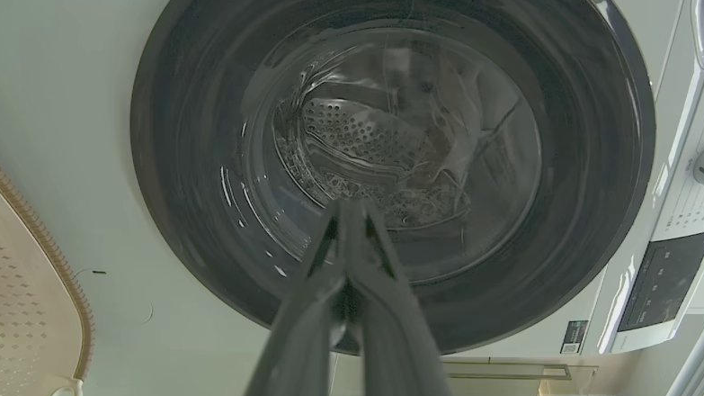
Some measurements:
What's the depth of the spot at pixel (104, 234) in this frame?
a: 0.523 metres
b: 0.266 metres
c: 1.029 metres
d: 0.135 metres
a: 0.523 metres
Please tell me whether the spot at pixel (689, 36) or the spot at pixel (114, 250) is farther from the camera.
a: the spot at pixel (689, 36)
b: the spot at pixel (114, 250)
b: the spot at pixel (114, 250)
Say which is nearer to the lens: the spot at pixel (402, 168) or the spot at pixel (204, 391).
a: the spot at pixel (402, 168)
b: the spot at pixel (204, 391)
a: the spot at pixel (402, 168)
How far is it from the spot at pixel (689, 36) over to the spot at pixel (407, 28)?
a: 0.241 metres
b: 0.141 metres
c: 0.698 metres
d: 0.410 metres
a: 0.241 metres
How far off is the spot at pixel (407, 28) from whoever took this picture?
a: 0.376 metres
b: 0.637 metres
a: 0.376 metres
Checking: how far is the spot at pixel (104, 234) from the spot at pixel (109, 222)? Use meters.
0.021 metres
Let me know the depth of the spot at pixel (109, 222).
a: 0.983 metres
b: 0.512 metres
b: 0.512 metres
